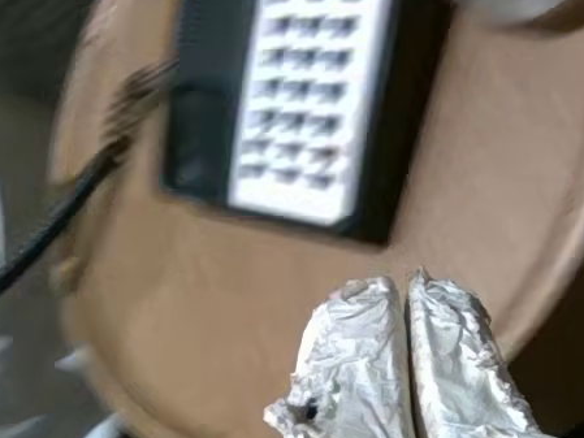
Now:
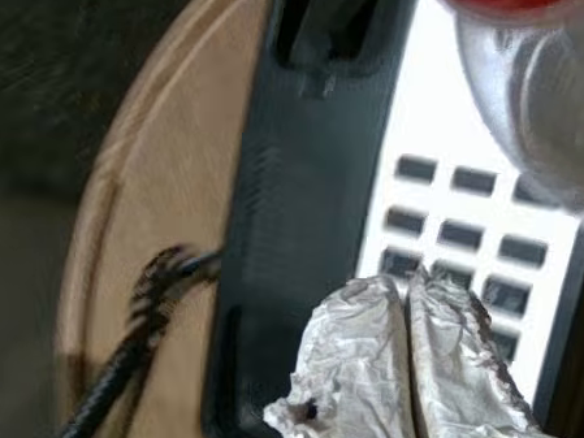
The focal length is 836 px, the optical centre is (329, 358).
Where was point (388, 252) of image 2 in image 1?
[271, 18]
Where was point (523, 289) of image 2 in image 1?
[349, 19]
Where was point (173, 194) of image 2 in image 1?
[141, 45]
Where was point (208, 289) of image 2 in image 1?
[164, 106]
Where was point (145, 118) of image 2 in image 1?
out of view
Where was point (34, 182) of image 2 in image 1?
[38, 84]
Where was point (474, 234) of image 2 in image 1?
out of view
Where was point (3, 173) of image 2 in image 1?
[13, 72]
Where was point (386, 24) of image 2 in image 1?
out of view
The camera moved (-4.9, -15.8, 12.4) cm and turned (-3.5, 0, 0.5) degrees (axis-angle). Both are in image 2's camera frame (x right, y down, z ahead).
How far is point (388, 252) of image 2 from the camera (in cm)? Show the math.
Same point in image 1: (271, 18)
Lens distortion: small
Corrected for the turn = (271, 18) rotated by (3.5, 0, -0.5) degrees = (266, -43)
Parallax in y = -43 − 252 = -295 px
Pixels from centre = -43 − 358 = -401 px
Depth = (focal length × move down − pixels from centre × move ahead) ÷ parallax = (836 × (-15.8) − (-401) × 12.4) ÷ (-295) = (-13208.8 − (-4972.4)) ÷ (-295) = -8236.4 ÷ (-295) = 27.9 cm
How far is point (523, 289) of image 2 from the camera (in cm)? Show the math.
Same point in image 1: (349, 19)
Lens distortion: small
Corrected for the turn = (349, 19) rotated by (3.5, 0, -0.5) degrees = (346, -42)
Parallax in y = -42 − 289 = -331 px
Pixels from centre = -42 − 358 = -400 px
Depth = (focal length × move down − pixels from centre × move ahead) ÷ parallax = (836 × (-15.8) − (-400) × 12.4) ÷ (-331) = (-13208.8 − (-4960)) ÷ (-331) = -8248.8 ÷ (-331) = 24.9 cm
